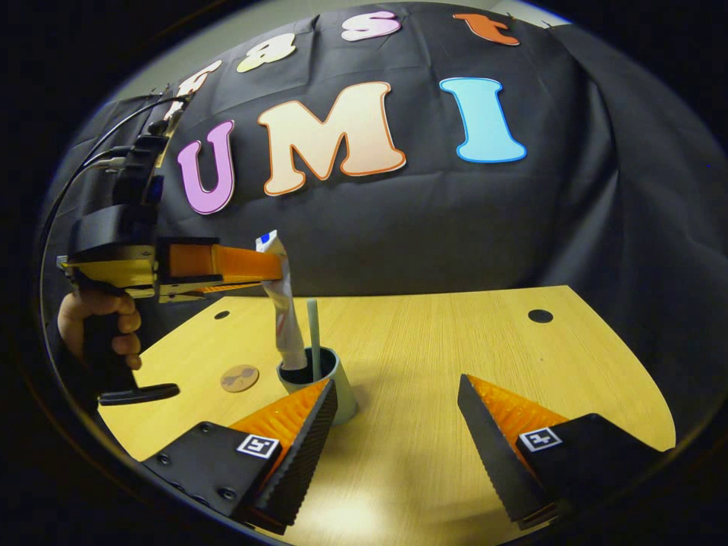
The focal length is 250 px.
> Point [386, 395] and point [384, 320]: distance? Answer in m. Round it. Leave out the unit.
0.24
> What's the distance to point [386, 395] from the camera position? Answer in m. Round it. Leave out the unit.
0.32
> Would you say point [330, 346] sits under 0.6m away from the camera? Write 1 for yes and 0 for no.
1
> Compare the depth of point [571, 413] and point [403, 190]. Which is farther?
point [403, 190]
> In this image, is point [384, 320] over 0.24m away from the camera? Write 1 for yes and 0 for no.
1
